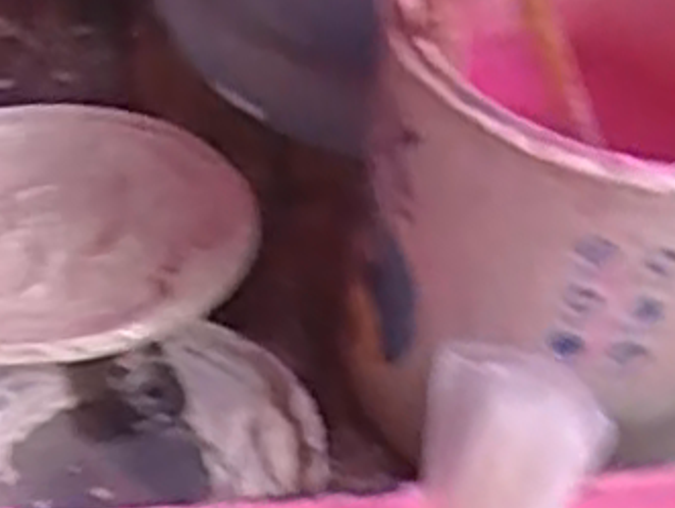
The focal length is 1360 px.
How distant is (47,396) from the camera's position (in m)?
0.532

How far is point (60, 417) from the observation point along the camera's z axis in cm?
53.2

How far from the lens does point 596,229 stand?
0.423 meters

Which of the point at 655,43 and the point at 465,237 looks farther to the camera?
the point at 655,43

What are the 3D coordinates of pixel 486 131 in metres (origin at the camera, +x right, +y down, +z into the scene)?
(0.046, -0.038, 0.421)

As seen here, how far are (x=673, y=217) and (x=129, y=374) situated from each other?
8.51 inches

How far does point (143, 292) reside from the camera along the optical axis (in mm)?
552

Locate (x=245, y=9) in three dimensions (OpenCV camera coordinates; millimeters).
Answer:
(-43, -115, 637)

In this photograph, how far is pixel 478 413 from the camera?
1.232 ft

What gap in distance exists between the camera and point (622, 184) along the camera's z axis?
1.333 feet

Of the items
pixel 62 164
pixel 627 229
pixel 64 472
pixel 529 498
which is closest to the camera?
pixel 529 498

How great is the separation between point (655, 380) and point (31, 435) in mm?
235

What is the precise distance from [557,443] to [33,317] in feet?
0.800

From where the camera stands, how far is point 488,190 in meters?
0.441

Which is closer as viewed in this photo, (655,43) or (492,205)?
(492,205)

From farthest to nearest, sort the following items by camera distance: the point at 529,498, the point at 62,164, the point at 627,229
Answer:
the point at 62,164
the point at 627,229
the point at 529,498

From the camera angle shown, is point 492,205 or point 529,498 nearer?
point 529,498

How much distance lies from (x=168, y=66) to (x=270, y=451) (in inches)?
9.66

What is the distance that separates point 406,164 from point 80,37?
283 mm

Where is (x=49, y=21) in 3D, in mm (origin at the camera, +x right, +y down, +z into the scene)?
(-151, -122, 711)

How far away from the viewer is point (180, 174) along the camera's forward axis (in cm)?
61.2

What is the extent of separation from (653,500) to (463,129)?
14.4cm

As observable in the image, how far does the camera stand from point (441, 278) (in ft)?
1.577
